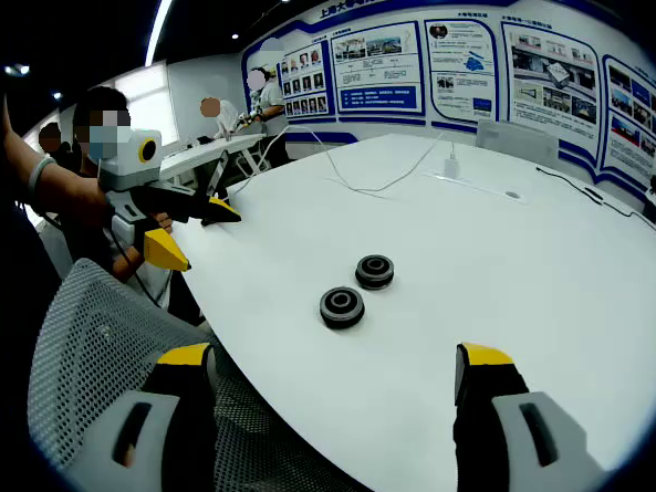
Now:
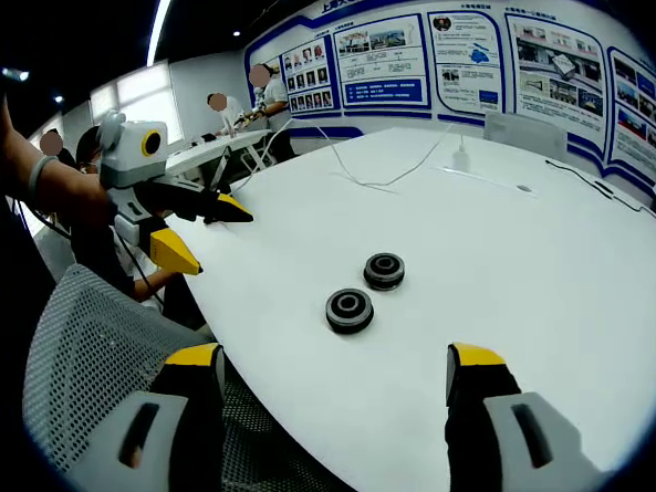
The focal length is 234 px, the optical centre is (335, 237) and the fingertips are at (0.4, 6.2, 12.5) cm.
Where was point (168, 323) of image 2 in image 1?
[170, 318]
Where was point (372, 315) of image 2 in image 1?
[363, 311]
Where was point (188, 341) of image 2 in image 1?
[189, 336]
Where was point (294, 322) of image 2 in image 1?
[289, 318]
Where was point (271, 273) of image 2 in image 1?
[267, 273]
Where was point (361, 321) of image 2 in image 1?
[353, 316]
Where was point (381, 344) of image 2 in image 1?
[374, 341]
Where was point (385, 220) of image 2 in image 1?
[377, 224]
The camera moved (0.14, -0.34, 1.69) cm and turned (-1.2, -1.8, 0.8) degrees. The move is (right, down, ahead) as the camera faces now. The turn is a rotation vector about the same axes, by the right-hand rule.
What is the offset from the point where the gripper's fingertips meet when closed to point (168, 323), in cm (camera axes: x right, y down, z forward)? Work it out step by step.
Match in image 1: (170, 318)
Lens distortion: too large to triangulate
Depth by eye ≈ 16.5 cm
Right of the camera ≈ -15.3 cm
Down from the camera ≈ 7.9 cm
Offset = (right, down, depth) - fingertips = (-15.3, 7.9, 16.5) - (0.4, 6.2, 12.5) = (-15.7, 1.7, 4.0) cm
Would closing now pinch that exact spot? no
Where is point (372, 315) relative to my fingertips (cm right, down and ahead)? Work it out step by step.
Match in image 1: (363, 311)
Lens distortion: small
Without the rotation = (363, 311) rotated by (1.2, 1.8, -0.8) degrees = (371, 306)
Parallax in y = 306 - 315 = -9 px, too small to triangulate
Depth by eye ≈ 20.4 cm
Right of the camera ≈ 3.4 cm
Down from the camera ≈ 7.1 cm
Offset = (right, down, depth) - fingertips = (3.4, 7.1, 20.4) - (0.4, 6.2, 12.5) = (3.0, 0.9, 7.9) cm
Would closing now pinch that exact spot? no
